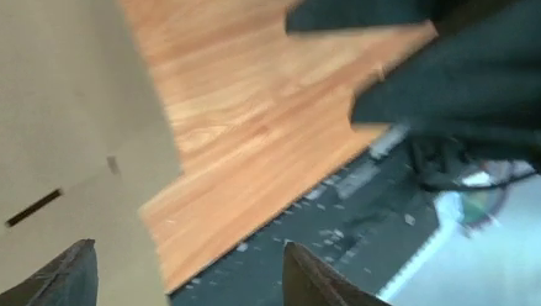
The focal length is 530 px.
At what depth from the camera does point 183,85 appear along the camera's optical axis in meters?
0.315

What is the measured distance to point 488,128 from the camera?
0.703ft

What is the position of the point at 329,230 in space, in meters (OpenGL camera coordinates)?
(0.044, -0.059, -0.415)

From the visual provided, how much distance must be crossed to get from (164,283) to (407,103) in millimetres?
178

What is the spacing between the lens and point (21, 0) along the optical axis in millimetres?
244

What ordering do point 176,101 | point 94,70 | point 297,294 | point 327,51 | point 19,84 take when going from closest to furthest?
1. point 297,294
2. point 19,84
3. point 94,70
4. point 176,101
5. point 327,51

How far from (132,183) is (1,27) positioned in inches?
4.08

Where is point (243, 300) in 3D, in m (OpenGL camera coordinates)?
(-0.019, -0.098, -0.349)

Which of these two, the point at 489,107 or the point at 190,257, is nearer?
the point at 489,107

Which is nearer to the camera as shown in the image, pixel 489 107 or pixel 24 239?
pixel 489 107

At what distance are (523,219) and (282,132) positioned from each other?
0.428m

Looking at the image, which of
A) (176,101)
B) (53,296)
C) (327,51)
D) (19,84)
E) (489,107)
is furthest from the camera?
(327,51)

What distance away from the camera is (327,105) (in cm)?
41.4

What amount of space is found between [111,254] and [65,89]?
3.59 inches

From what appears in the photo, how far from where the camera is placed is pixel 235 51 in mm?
346

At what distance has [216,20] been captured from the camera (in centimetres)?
33.4

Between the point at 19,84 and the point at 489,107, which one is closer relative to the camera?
the point at 489,107

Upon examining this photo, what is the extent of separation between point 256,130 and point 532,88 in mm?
185

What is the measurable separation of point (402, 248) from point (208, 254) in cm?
21.7

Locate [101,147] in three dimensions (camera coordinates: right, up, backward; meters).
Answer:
(-0.090, 0.003, -0.275)

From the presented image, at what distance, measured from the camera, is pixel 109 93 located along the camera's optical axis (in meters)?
0.279

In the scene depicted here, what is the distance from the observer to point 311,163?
1.317 ft

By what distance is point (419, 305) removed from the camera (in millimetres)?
508
